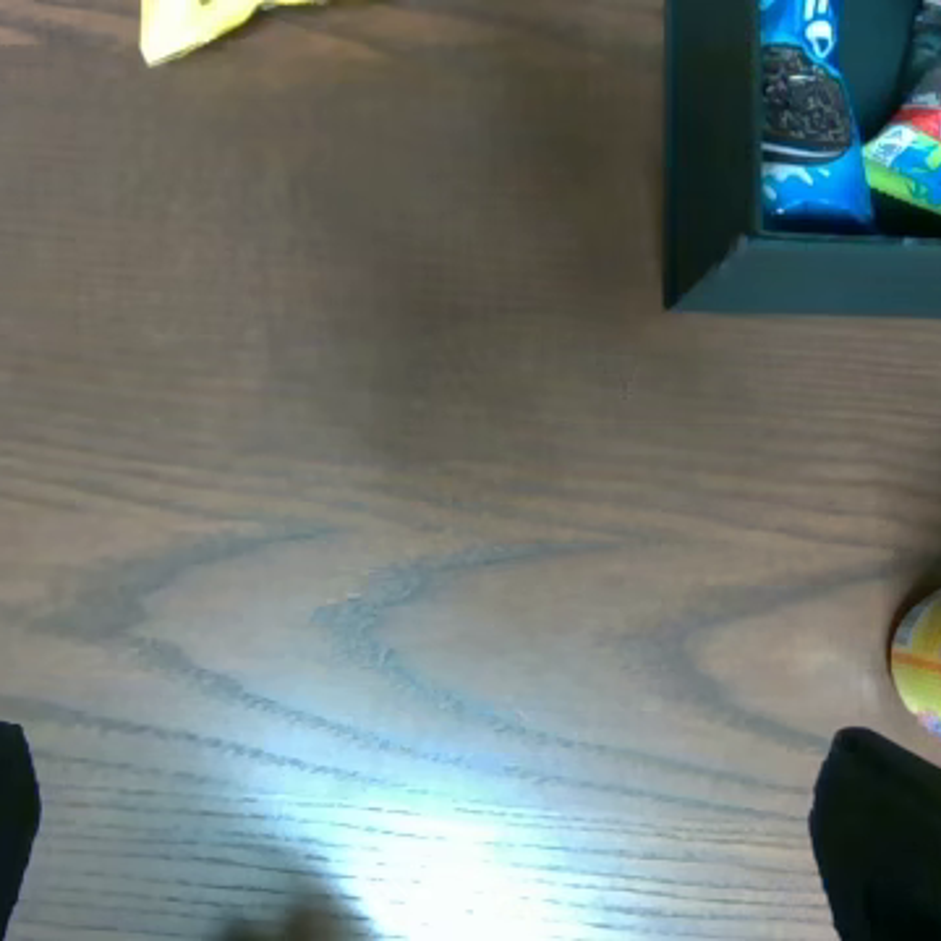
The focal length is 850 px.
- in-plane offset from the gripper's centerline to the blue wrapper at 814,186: 0.122 meters right, 0.037 meters up
